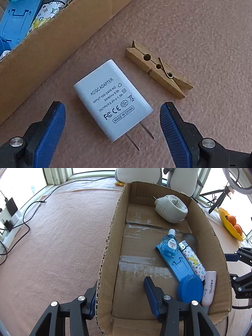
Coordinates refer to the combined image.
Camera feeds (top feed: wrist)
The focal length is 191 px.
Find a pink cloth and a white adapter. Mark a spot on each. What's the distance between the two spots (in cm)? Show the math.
Pink cloth: at (219, 26), depth ≈ 16.3 cm
White adapter: at (113, 103), depth ≈ 12.0 cm
Offset across the image ≈ 11.9 cm
Depth offset = 16.3 - 12.0 = 4.3 cm
Distance = sqrt(offset across the image^2 + depth offset^2) = sqrt(11.9^2 + 4.3^2) = 12.7 cm
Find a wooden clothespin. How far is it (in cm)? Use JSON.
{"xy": [157, 70], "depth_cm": 13.8}
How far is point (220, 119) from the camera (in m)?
0.13
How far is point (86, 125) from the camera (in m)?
0.14
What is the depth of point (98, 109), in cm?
11.9
